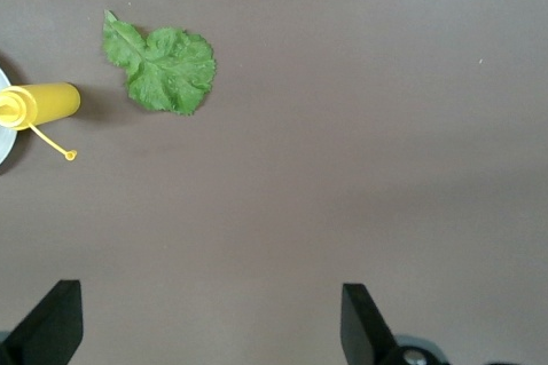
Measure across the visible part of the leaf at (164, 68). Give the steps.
Physical size ≈ 14.7 cm
Edge pixels: (106, 54), (213, 81)
Size in pixels = sqrt((213 - 106)^2 + (81 - 54)^2) = 110 px
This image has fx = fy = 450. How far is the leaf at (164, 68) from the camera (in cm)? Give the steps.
Depth = focal length * physical size / size in pixels = 450 * 14.7 / 110 = 60.1 cm
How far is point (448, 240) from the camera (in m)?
0.644
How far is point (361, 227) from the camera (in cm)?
64.1
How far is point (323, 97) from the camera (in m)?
0.611
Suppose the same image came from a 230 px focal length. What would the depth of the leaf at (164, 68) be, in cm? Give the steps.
Depth = focal length * physical size / size in pixels = 230 * 14.7 / 110 = 30.7 cm
